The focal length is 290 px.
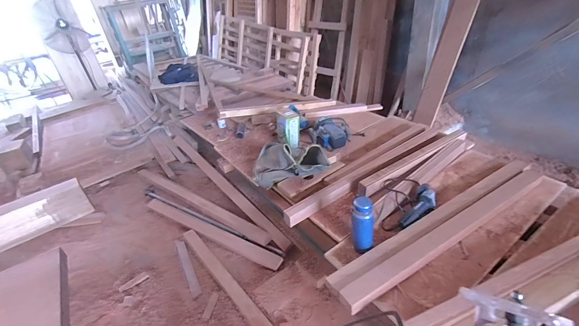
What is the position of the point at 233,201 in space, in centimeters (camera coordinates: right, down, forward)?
(-43.7, 29.8, 224.1)

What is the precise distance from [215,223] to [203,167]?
1.988 feet

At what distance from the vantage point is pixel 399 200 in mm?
1391

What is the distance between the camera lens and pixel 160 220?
7.419 feet

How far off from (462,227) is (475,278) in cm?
21.1

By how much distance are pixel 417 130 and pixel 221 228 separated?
1509mm

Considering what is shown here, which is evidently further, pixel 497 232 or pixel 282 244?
pixel 282 244

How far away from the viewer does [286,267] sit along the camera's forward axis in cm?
173.7

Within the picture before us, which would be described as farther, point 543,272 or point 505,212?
point 505,212

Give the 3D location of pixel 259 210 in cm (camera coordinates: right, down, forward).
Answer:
(-21.7, 34.7, 209.4)

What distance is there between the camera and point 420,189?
1.445 m

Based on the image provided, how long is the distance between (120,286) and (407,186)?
177.1 cm

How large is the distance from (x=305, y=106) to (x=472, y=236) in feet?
5.103

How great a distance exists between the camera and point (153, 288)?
68.30 inches

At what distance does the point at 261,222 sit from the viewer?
6.608ft

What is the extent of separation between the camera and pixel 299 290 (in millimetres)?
1626

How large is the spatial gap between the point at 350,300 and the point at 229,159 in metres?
1.253

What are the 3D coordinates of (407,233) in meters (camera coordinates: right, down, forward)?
(0.521, 0.313, 1.272)

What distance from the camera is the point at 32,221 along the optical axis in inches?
41.18

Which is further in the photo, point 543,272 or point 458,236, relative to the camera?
point 458,236

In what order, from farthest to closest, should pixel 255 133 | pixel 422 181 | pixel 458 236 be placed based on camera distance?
pixel 255 133 > pixel 422 181 > pixel 458 236

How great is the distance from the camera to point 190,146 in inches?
105.00

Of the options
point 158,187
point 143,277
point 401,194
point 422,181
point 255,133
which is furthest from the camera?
point 158,187
